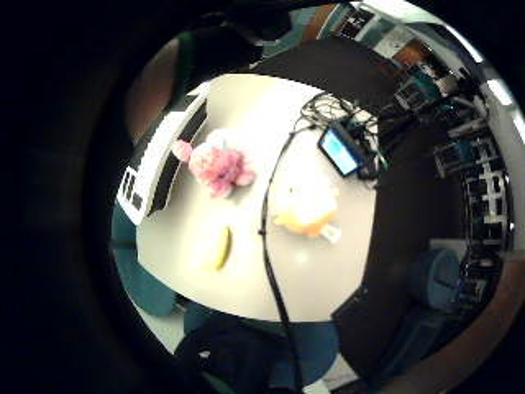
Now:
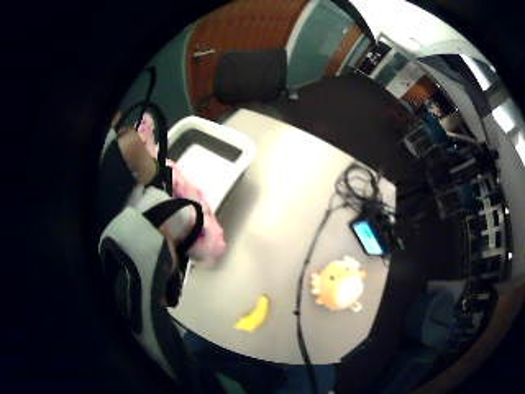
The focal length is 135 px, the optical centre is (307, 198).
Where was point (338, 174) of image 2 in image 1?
[305, 103]
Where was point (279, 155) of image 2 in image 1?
[244, 96]
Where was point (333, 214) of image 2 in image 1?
[299, 136]
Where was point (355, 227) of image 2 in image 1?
[323, 144]
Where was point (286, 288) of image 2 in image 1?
[249, 213]
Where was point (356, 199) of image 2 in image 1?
[325, 121]
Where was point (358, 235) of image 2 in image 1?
[328, 153]
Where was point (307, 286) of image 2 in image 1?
[273, 208]
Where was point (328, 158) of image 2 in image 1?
[293, 91]
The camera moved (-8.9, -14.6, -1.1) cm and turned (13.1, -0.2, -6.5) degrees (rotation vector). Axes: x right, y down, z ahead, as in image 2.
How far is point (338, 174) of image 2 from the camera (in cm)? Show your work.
In image 1: (305, 103)
Lens distortion: too large to triangulate
Depth ≈ 46.3 cm
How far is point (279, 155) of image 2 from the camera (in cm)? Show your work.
In image 1: (244, 96)
Lens distortion: too large to triangulate
Depth ≈ 43.9 cm
